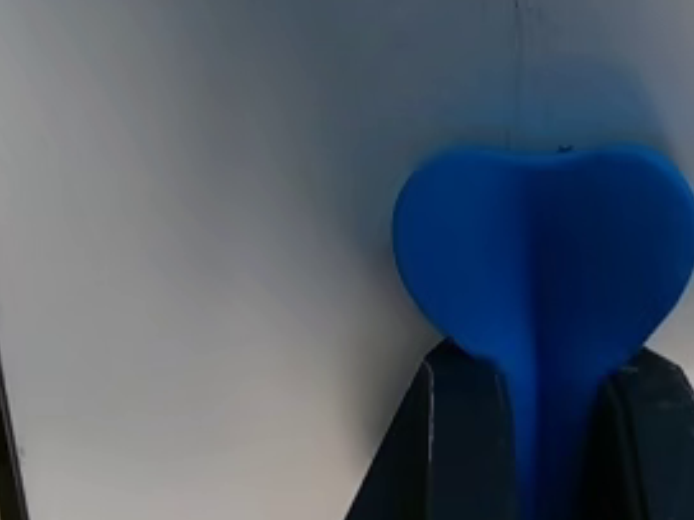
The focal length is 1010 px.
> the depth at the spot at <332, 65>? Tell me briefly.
Looks like 125 mm.
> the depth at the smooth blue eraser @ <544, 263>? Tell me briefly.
Looks like 109 mm.
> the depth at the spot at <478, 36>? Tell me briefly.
Looks like 120 mm.
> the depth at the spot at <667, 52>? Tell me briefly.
Looks like 115 mm.
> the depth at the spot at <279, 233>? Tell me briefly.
Looks like 136 mm.
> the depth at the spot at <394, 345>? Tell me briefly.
Looks like 139 mm.
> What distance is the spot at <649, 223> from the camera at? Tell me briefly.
Roughly 106 mm from the viewpoint.
